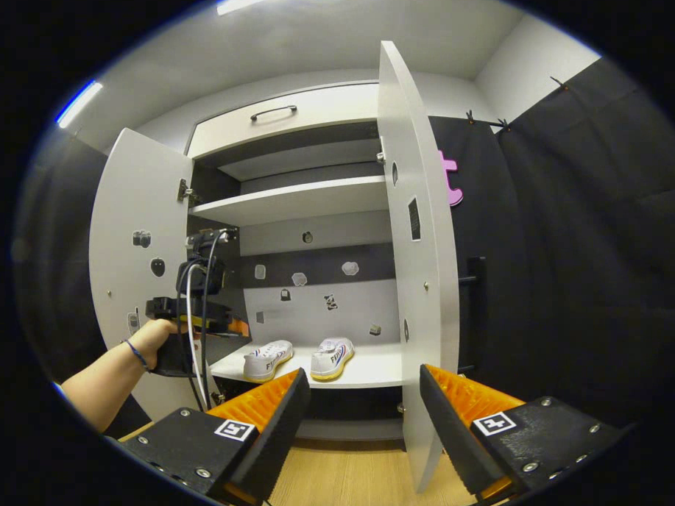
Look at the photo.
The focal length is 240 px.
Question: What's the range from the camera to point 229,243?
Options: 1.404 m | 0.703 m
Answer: 0.703 m

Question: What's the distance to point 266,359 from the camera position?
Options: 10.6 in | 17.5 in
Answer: 17.5 in

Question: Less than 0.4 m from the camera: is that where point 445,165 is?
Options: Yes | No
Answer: No

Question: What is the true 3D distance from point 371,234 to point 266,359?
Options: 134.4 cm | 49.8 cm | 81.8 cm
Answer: 49.8 cm

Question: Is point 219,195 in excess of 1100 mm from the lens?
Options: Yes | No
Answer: No

